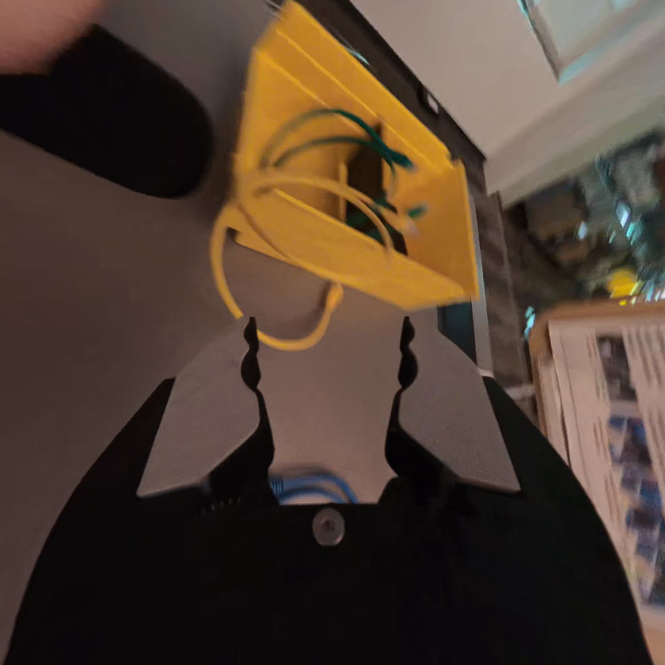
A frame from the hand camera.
Q: If you measured from the camera, how much farther would the spot at (364, 404) be than the spot at (286, 495)?
a) 8.4 centimeters
b) 3.8 centimeters
c) 12.6 centimeters
d) 5.6 centimeters
A: a
Q: The spot at (79, 231) is how far from the camera?
a) 20.7 centimeters
b) 73.8 centimeters
c) 39.1 centimeters
d) 139.4 centimeters
A: a
Q: how far away is the spot at (545, 421) from the camera in this shot
a) 32.4 centimeters
b) 61.6 centimeters
A: a
Q: Estimate depth: the spot at (235, 205).
a) 66.1 centimeters
b) 22.5 centimeters
c) 38.5 centimeters
d) 113.4 centimeters
A: b
Q: Out of the spot at (508, 208) and the spot at (258, 449), which is closer in?
a) the spot at (258, 449)
b) the spot at (508, 208)
A: a
Q: From the spot at (364, 404), how far is the spot at (286, 495)?
a) 28.1 centimeters
b) 13.2 centimeters
c) 6.2 centimeters
A: b
